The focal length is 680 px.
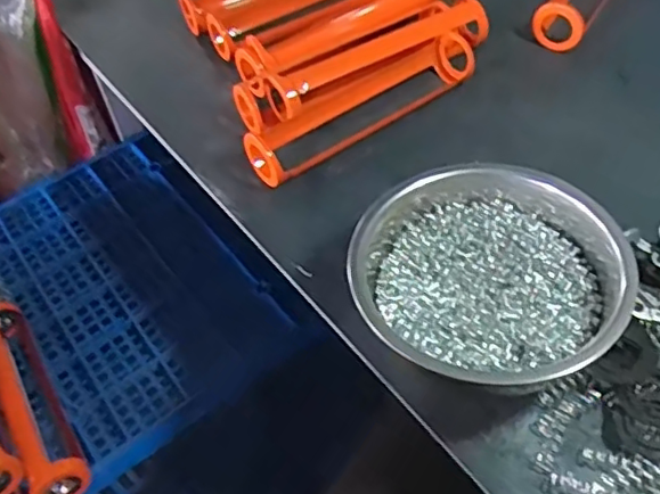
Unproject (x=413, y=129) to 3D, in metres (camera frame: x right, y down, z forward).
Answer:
(0.083, -0.117, 0.667)

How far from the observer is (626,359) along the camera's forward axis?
461mm

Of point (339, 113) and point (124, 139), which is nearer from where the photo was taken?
point (339, 113)

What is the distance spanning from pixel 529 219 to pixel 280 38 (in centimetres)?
37.7

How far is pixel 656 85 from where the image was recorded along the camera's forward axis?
0.664 metres

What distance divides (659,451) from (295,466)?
0.671 metres

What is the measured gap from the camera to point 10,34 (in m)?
0.876

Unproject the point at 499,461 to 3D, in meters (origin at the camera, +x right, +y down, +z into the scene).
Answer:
(0.110, 0.139, 0.439)

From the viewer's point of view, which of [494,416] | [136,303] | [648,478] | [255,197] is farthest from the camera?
[136,303]

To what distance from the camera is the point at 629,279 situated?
431mm

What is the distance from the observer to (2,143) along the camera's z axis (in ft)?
3.359

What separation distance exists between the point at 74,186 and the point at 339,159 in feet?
1.589

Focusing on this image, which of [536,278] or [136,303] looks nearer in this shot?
[536,278]

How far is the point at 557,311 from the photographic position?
468 mm

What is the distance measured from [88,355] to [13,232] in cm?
24.5

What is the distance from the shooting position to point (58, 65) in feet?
2.945

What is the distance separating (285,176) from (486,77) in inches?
9.96

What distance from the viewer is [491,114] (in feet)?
2.223

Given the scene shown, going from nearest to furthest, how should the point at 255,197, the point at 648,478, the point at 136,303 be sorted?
the point at 648,478 → the point at 255,197 → the point at 136,303

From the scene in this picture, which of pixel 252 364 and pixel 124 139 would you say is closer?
pixel 252 364

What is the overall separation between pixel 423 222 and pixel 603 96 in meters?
0.283

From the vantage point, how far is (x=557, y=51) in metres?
0.713

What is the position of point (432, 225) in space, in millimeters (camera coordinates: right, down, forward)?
(79, -16, 520)
